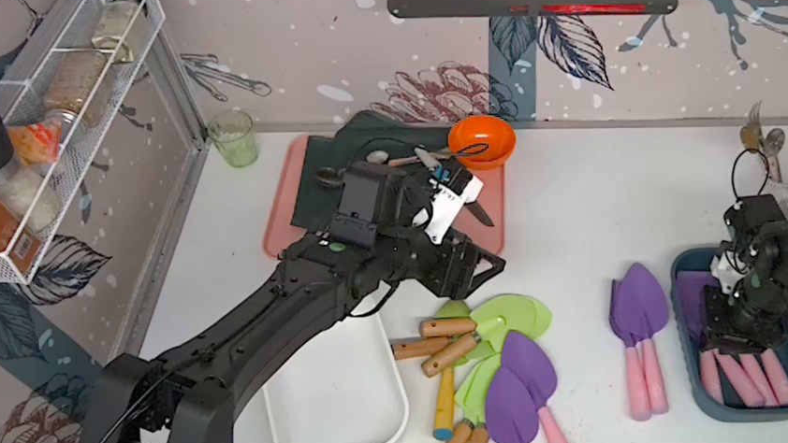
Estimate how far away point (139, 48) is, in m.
0.895
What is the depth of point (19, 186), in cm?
68.0
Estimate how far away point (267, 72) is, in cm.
120.3
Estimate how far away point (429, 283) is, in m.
0.783
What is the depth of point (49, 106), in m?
0.768
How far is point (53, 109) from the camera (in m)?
0.767
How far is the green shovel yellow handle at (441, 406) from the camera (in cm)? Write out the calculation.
True span ≈ 9.5 cm
Opposite edges: (441, 371), (441, 441)
Span in pixels = 441 - 371 = 70 px
Focal length ≈ 680 px
Depth = focal length * true span / span in pixels = 680 * 9.5 / 70 = 92.3 cm
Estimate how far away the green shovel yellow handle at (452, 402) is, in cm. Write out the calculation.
True span ≈ 9.6 cm
Opposite edges: (452, 366), (452, 438)
Span in pixels = 438 - 366 = 72 px
Depth = focal length * true span / span in pixels = 680 * 9.6 / 72 = 90.7 cm
